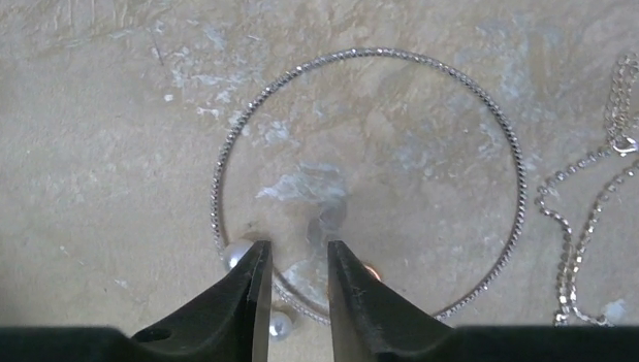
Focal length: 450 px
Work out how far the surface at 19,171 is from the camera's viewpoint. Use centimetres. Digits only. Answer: 17.2
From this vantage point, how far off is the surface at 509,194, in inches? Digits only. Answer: 6.5
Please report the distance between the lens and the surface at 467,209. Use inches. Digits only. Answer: 6.6
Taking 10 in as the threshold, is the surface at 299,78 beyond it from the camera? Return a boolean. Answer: false
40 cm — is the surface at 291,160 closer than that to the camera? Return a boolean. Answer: true
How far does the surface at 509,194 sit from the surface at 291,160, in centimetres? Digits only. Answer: 8.0
